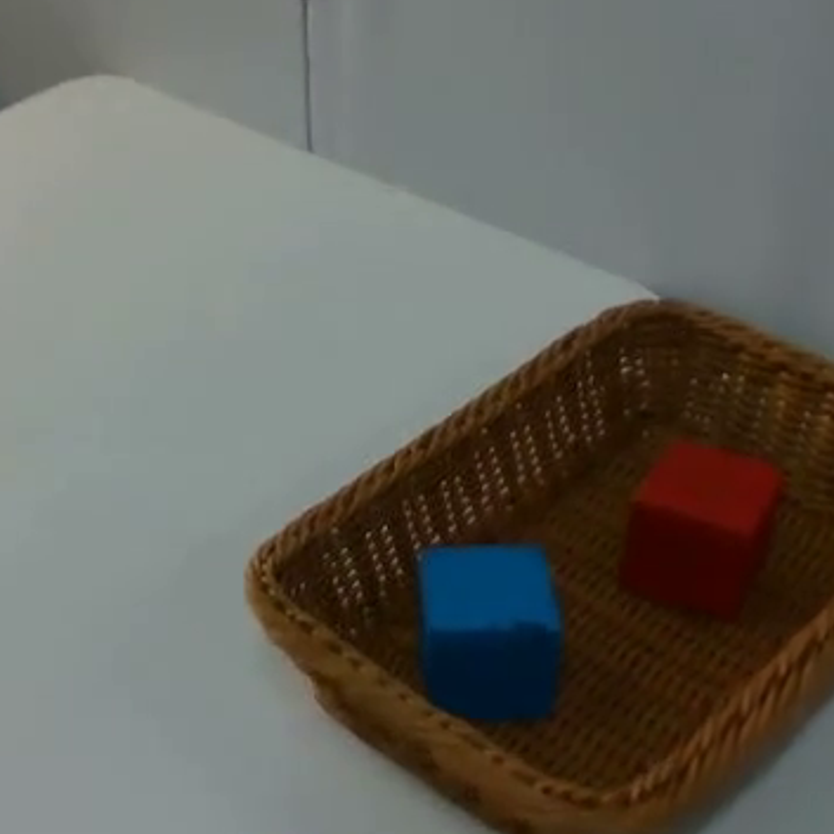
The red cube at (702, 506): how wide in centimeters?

roughly 5.5 centimetres

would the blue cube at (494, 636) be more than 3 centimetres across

Yes

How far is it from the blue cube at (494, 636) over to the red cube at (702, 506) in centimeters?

Straight line: 11.4 centimetres.

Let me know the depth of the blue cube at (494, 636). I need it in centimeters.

Looks like 54.2 centimetres.

